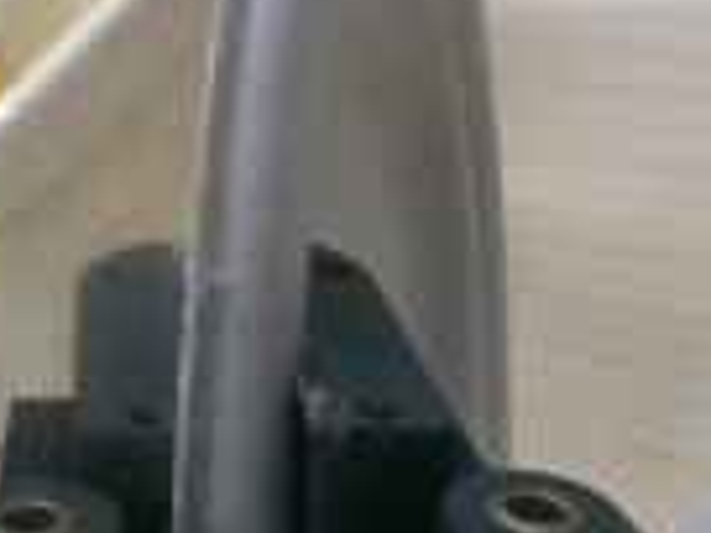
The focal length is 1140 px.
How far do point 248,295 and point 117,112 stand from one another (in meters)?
0.14

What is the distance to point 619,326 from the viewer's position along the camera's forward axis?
1.024 feet

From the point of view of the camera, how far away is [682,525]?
26.5cm

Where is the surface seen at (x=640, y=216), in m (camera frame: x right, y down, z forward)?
(0.076, -0.014, 0.338)

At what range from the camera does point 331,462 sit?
7.8cm

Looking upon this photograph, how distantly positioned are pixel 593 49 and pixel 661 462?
0.559ft

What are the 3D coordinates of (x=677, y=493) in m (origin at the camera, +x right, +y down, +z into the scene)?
(0.068, 0.050, 0.272)

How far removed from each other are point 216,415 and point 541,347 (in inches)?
9.60

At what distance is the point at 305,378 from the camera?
84mm

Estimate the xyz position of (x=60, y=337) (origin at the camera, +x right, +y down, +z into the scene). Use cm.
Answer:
(-6.0, 1.4, 22.6)

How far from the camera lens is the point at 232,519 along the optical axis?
0.08m

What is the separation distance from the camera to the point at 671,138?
35.8 centimetres

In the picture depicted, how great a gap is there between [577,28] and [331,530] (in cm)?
35.8

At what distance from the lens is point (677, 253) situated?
324 mm

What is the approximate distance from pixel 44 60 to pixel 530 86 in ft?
0.75

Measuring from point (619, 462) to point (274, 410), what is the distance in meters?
0.21

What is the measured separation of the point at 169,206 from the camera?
23.5 centimetres

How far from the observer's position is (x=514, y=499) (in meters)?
0.08
